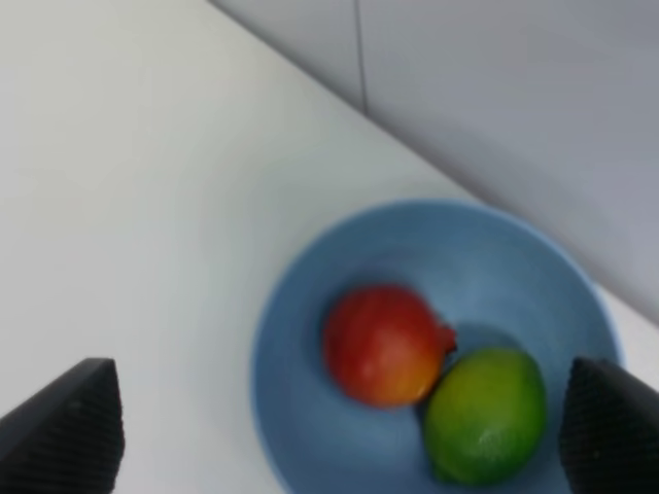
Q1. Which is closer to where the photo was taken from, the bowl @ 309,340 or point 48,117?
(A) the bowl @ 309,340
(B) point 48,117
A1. A

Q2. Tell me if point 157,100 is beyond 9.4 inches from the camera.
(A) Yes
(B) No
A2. A

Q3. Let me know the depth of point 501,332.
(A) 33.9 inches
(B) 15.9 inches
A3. B

